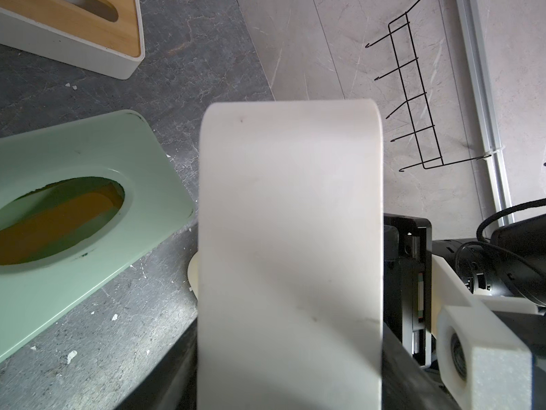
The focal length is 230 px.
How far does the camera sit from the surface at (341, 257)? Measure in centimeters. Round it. It's about 7 centimeters away.
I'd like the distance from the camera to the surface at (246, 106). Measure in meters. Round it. The camera is 0.07 meters from the surface at (246, 106).
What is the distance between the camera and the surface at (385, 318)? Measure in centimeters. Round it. 15 centimeters from the camera.
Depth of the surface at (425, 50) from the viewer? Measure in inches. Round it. The depth is 19 inches.
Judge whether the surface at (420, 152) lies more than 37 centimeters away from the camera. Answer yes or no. yes
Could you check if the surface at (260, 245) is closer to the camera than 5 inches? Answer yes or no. yes
